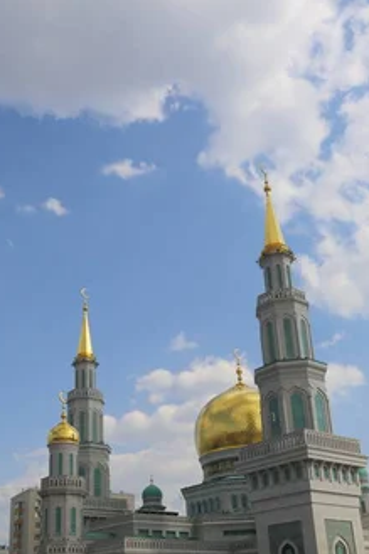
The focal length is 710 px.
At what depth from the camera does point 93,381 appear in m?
72.6

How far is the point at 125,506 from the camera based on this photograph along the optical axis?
6936 cm

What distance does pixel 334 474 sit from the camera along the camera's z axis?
1811 inches

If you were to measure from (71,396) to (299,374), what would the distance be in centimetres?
2989

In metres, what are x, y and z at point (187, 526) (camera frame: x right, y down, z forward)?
(0.35, 23.33, 64.21)

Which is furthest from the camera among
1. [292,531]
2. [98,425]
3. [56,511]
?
[98,425]

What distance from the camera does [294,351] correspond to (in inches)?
1971

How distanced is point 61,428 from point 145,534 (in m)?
12.0

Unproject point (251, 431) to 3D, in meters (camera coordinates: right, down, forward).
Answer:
(6.56, 15.23, 68.28)

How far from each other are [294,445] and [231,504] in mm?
24218

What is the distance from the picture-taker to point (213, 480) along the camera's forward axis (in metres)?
68.4

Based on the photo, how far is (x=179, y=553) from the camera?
178 feet

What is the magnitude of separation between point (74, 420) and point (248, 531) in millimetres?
20145

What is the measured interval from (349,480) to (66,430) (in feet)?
86.5

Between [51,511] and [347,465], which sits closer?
[347,465]

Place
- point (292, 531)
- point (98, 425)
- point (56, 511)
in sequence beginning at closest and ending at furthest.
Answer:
point (292, 531), point (56, 511), point (98, 425)

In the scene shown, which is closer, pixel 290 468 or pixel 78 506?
pixel 290 468

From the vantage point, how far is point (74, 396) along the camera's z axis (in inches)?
2787

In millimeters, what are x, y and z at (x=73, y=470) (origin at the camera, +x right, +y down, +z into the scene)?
(-9709, 17048, 60401)

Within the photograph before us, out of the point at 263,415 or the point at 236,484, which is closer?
the point at 263,415

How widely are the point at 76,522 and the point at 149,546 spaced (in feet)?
25.8

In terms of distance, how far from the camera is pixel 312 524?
141ft

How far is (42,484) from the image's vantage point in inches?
2342
